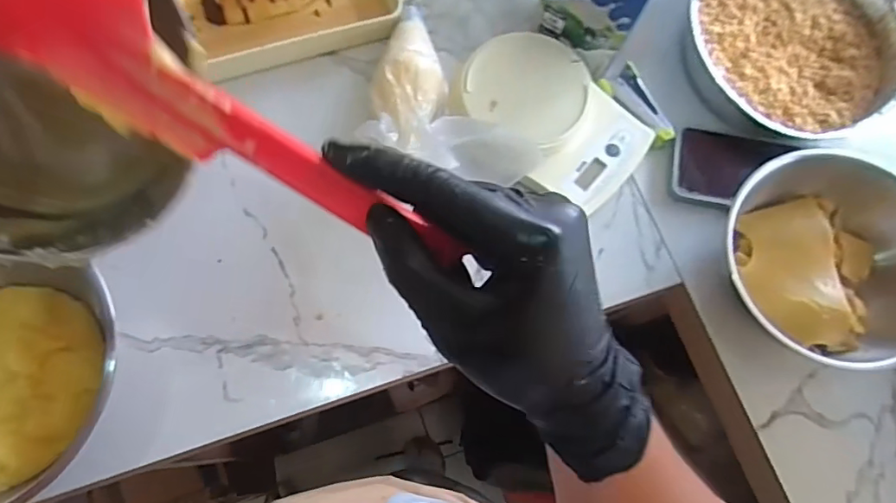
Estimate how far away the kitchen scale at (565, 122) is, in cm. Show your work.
Edges: (478, 46), (620, 187)
Real span ≈ 19.7 cm
Span in pixels = √((620 − 478)² + (187 − 46)²) = 200 px
Focal length ≈ 520 px
Depth = focal length × real span ÷ span in pixels = 520 × 19.7 ÷ 200 = 51.2 cm
